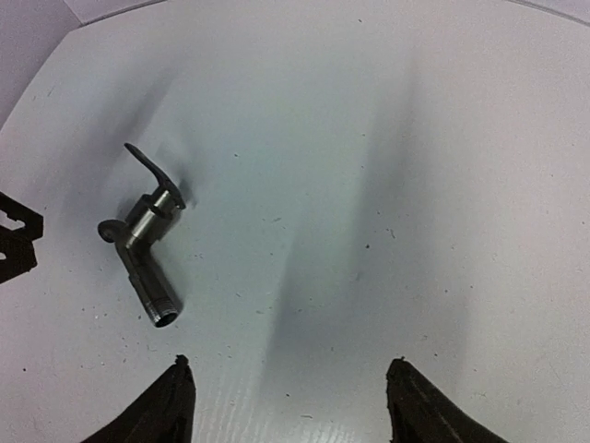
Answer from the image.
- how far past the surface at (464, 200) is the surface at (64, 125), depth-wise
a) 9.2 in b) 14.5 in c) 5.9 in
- c
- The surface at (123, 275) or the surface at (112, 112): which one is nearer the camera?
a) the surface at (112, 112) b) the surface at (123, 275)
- b
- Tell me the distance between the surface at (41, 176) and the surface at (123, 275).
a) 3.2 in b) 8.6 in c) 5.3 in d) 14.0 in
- b
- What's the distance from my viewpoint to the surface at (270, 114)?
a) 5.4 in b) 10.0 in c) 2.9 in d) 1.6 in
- b
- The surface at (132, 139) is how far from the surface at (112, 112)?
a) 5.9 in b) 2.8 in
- b
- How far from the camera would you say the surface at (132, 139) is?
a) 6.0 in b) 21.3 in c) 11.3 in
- c
